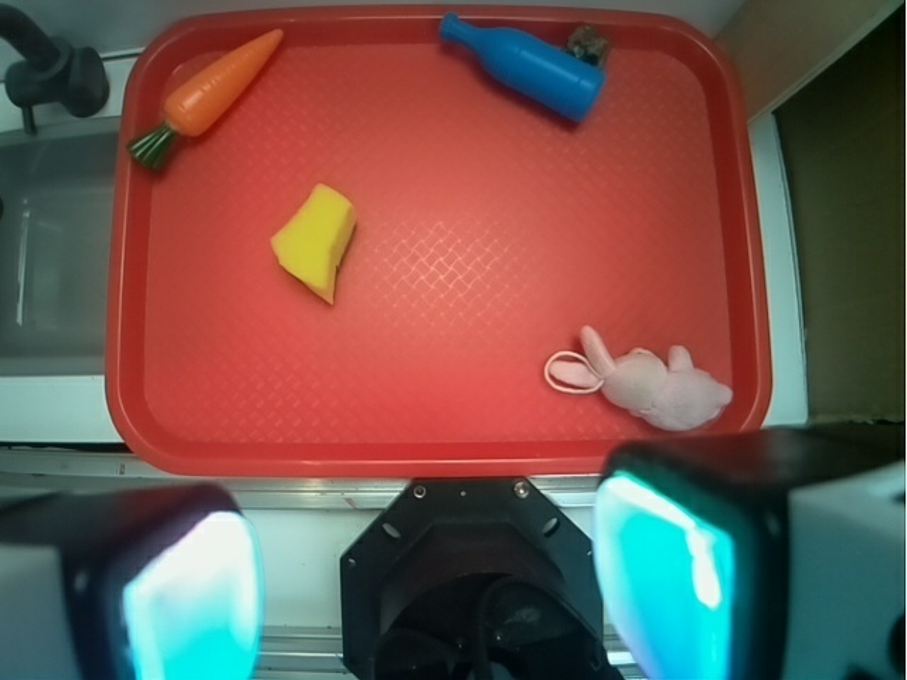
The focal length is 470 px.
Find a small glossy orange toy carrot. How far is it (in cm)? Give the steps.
Position in the image: (214, 88)
Edge pixels: (132, 157), (283, 36)
Size in pixels = √((283 - 132)² + (157 - 36)²) = 193 px
Real size ≈ 12.7 cm
Distance from the camera = focal length · real size / size in pixels = 470 · 12.7 / 193 = 30.9 cm
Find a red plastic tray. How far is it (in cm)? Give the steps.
Position in the image: (427, 427)
Edge pixels: (112, 241), (758, 241)
Size in pixels = 758 - 112 = 646 px
Real size ≈ 41.4 cm
Distance from the camera = focal length · real size / size in pixels = 470 · 41.4 / 646 = 30.1 cm
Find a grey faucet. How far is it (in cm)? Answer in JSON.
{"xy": [48, 71], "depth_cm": 26.7}
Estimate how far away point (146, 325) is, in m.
0.293
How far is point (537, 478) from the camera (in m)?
0.286
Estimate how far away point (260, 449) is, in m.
0.283
